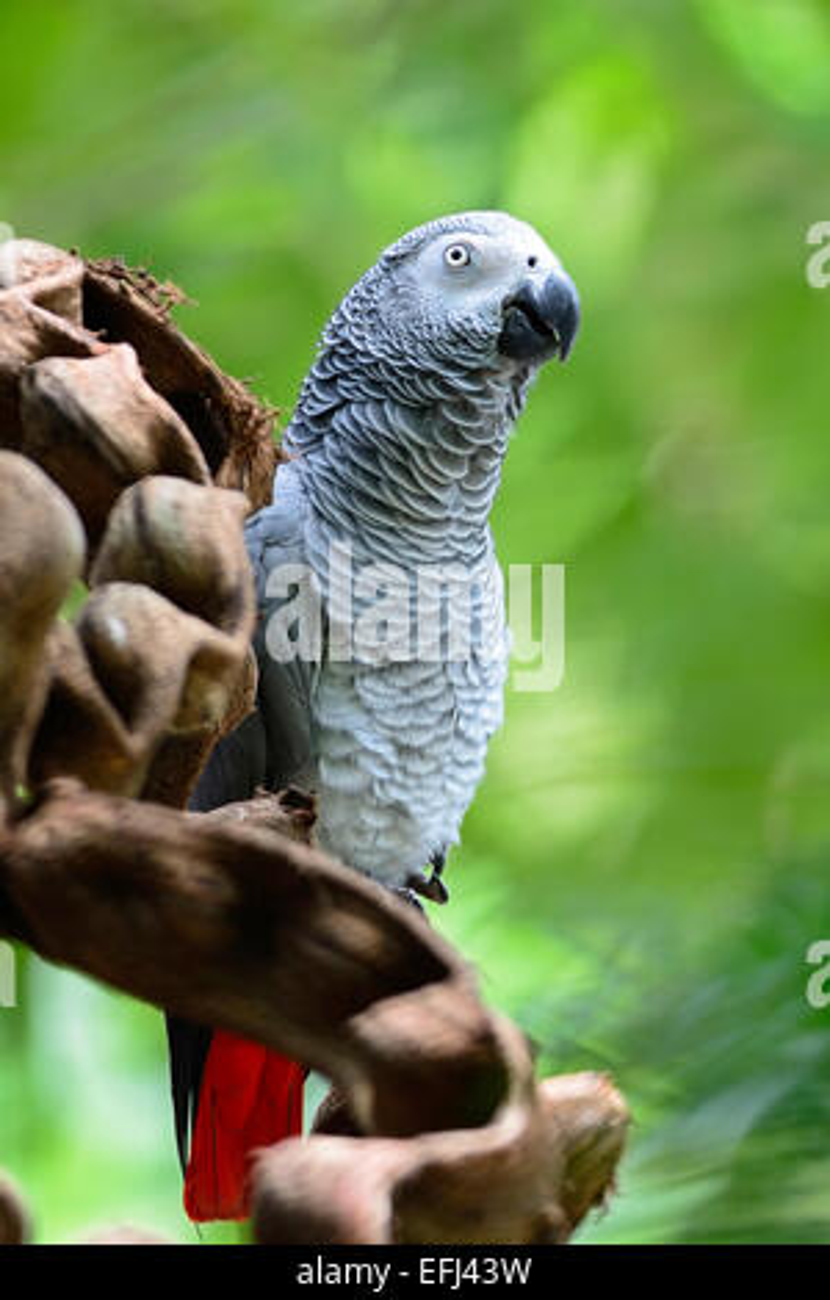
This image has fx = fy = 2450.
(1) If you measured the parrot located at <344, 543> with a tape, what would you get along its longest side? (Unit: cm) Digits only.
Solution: 31.0
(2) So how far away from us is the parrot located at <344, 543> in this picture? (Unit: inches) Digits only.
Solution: 28.4
